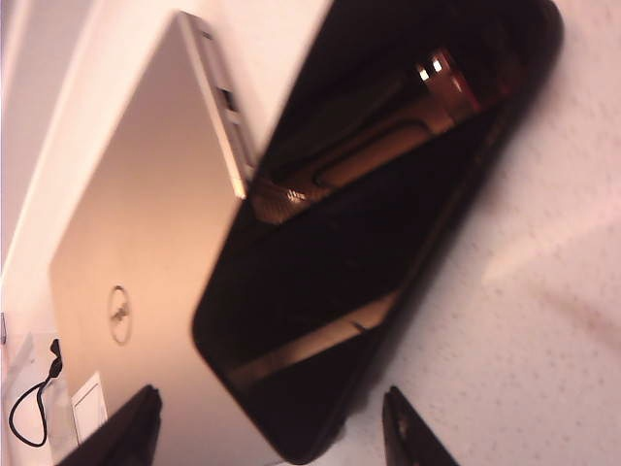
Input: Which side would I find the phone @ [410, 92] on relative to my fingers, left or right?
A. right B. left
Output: A
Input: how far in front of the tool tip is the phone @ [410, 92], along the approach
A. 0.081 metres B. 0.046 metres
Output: A
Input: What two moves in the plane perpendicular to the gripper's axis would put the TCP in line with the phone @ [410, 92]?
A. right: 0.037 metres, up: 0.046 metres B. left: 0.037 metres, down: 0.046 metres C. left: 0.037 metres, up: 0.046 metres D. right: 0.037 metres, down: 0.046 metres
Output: A
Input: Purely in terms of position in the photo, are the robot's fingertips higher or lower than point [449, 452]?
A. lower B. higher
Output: B
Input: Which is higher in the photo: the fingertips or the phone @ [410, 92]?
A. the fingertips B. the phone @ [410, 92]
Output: B
